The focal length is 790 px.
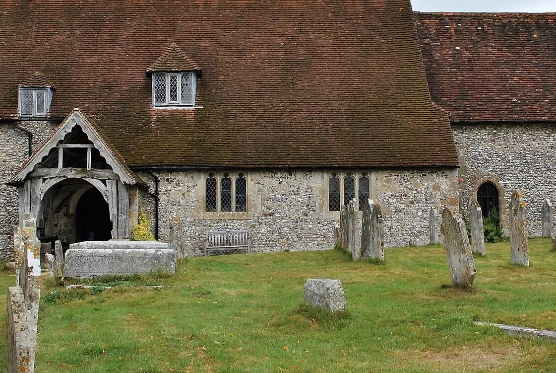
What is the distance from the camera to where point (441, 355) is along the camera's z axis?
1013 centimetres

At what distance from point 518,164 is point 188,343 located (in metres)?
18.7

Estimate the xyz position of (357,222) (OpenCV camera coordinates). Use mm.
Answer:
(2136, 959, 21106)

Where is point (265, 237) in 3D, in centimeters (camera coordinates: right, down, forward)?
(-38, 158, 2470)

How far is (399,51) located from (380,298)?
15217 mm

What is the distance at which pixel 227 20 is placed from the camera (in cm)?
2847

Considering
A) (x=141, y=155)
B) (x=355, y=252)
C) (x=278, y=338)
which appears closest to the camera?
(x=278, y=338)

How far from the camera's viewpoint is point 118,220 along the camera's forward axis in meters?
23.5

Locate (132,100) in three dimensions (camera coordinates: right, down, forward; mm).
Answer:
(-4850, -2877, 26159)

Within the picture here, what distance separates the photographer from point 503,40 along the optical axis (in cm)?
2928

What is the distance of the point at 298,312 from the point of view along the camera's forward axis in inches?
497

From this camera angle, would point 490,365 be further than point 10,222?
No

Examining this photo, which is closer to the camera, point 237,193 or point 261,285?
point 261,285

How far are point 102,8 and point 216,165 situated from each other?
8804 millimetres

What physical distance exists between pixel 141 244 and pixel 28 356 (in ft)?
33.1

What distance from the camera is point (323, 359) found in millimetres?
10213

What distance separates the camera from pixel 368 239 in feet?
63.3

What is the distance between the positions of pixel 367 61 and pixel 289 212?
6272mm

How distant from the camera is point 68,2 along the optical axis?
29.1 metres

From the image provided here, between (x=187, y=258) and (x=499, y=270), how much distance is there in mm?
9498

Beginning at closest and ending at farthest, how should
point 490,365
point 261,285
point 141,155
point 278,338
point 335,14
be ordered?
point 490,365 < point 278,338 < point 261,285 < point 141,155 < point 335,14

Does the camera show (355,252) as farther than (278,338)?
Yes

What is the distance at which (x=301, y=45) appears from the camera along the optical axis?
90.9ft
